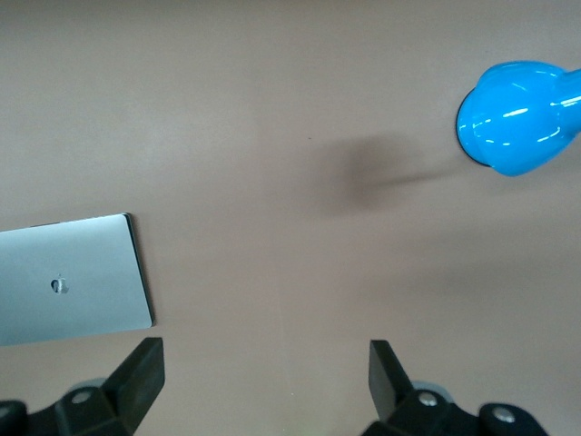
<question>Estimate the distance from the camera to the point at 497,342. Measure in cm. Number only.</question>
<answer>62.2</answer>
<question>Estimate how far from the lens the laptop @ 73,282 is. Measure in cm. Number only.</question>
<answer>62.2</answer>
<question>Please tell me the depth of the point at 95,170 as seen from the camera. Measure in cm. Number only.</question>
<answer>60.0</answer>
<question>Let me know the depth of the point at 196,133. Measure in cm. Number only.</question>
<answer>58.4</answer>
<question>Work out how far the point at 428,375 is from the camera's viewpoint. Measure in cm. Number only.</question>
<answer>63.5</answer>
<question>depth from camera for the point at 379,176
Measure in cm. Number only.</question>
<answer>58.5</answer>
